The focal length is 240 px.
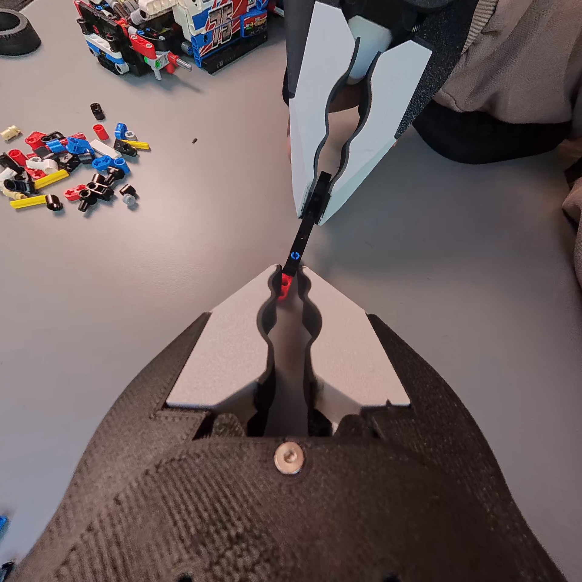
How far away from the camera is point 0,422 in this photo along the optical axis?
0.402ft

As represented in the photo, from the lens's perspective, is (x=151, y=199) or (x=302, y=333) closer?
(x=302, y=333)

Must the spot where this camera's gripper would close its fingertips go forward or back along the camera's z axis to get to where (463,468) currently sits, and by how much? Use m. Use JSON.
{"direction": "back", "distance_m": 0.100}

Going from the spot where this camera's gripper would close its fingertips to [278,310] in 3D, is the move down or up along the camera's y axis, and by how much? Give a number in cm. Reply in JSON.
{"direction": "down", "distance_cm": 2.8}

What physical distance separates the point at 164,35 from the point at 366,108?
22.5 cm

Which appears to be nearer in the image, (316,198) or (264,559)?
(264,559)

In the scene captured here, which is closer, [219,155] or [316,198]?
[316,198]

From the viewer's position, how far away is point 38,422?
0.409 feet

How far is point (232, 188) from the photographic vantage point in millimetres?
197

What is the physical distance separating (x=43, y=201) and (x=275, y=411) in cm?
20.9

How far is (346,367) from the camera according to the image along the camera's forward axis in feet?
0.24

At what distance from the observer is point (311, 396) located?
75 millimetres

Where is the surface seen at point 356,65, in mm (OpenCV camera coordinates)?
(40, -139, 150)

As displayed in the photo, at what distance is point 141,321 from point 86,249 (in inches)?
2.54

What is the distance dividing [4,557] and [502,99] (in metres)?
0.45

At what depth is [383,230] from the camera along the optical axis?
20.3 centimetres

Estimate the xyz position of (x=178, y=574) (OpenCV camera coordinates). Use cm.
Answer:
(-1.7, 4.3, 3.7)

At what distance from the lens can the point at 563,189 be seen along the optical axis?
25.3 centimetres

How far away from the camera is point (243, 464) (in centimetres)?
4.9

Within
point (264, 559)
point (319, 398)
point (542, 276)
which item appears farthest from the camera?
point (542, 276)

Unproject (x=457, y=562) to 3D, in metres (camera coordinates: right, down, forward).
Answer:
(0.026, 0.043, 0.038)

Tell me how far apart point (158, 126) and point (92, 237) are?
0.382ft

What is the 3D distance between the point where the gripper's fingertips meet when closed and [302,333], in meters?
0.04

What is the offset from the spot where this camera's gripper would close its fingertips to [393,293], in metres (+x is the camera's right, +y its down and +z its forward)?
(0.076, 0.017, 0.029)

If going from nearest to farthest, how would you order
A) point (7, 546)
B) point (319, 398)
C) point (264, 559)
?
point (264, 559), point (319, 398), point (7, 546)

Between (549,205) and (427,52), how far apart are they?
0.727 feet

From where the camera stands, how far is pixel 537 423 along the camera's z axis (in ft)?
0.52
